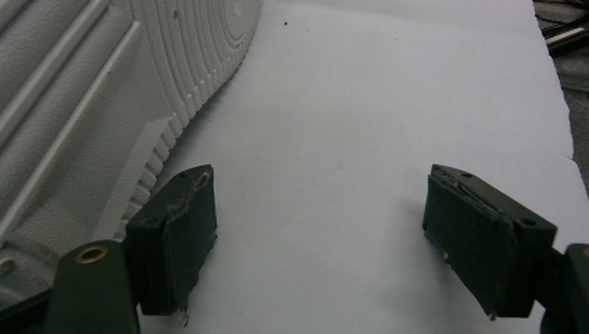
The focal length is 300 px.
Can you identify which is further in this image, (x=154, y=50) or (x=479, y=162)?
(x=479, y=162)

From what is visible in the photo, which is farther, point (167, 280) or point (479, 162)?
point (479, 162)

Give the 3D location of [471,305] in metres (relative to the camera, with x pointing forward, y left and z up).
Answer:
(0.083, -0.049, -0.038)

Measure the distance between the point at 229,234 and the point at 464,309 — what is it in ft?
0.251

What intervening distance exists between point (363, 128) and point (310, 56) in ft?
0.174

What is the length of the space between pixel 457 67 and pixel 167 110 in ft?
0.449

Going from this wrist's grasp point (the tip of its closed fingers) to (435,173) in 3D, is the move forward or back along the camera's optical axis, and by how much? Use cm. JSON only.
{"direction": "back", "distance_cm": 2.6}

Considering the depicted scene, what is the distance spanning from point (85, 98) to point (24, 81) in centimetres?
1.2

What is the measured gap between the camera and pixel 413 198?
0.112 m

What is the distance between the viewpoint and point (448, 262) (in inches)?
3.19

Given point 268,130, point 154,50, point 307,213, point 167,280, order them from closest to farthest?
point 167,280
point 154,50
point 307,213
point 268,130

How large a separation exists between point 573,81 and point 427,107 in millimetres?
1288

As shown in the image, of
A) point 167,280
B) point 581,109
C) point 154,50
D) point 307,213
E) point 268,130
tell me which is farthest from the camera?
point 581,109

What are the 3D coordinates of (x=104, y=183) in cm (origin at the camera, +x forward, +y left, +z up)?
(7.8, 4.9, -0.4)

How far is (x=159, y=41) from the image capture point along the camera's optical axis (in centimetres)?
8.6

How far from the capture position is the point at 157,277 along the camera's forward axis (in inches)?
2.43

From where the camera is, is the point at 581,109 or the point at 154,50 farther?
the point at 581,109

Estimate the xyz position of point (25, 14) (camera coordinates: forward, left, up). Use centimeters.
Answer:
(5.2, 4.7, 2.6)

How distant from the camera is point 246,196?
0.113 meters

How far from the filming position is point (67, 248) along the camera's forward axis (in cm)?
6.9

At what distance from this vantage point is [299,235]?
0.105 m

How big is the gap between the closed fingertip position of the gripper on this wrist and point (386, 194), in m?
0.026

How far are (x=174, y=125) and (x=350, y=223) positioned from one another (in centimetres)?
7.0

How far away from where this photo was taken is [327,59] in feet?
0.507

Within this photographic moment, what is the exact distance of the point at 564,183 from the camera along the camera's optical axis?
0.373ft

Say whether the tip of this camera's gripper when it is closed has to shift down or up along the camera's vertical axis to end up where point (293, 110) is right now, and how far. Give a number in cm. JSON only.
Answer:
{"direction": "up", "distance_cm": 3.2}

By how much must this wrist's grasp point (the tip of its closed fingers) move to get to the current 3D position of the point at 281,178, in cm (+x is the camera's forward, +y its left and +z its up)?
(0.5, 1.4, 0.2)
